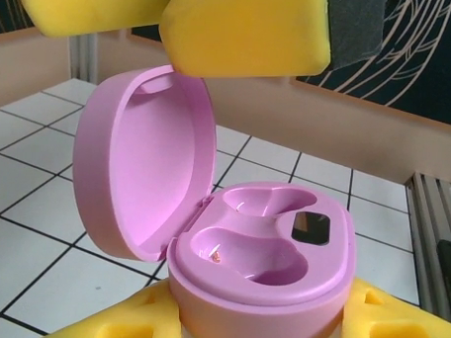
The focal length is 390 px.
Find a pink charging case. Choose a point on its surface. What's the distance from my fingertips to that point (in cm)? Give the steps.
Where the fingertips would meet: at (256, 304), depth ≈ 9.4 cm
Pink charging case: at (259, 254), depth ≈ 8.6 cm
Forward = object depth − fingertip depth = 8.6 − 9.4 = -0.8 cm
Right of the fingertips ≈ 0.1 cm
Down from the fingertips ≈ -1.4 cm
Distance = √(forward² + right² + down²) = √((-0.8)² + 0.1² + (-1.4)²) = 1.6 cm
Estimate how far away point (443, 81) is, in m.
0.684
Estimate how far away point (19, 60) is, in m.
0.687
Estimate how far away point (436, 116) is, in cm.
71.4
